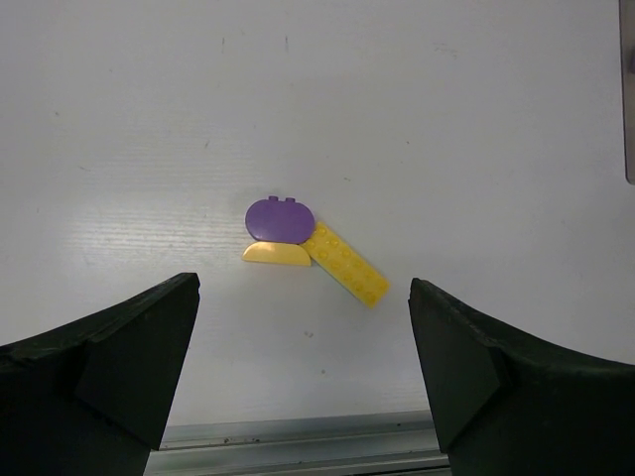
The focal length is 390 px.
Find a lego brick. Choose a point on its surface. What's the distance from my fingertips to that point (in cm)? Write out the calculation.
Where the fingertips would meet: at (301, 285), depth ≈ 14.9 cm
Lego brick: at (324, 247), depth ≈ 37.4 cm
Forward = object depth - fingertip depth = 37.4 - 14.9 = 22.5 cm
Right of the fingertips ≈ 1.3 cm
Down from the fingertips ≈ -1.1 cm
Total distance = sqrt(forward^2 + right^2 + down^2) = sqrt(22.5^2 + 1.3^2 + (-1.1)^2) = 22.6 cm
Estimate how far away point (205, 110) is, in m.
0.385
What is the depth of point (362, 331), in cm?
39.5
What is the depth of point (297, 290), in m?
0.388
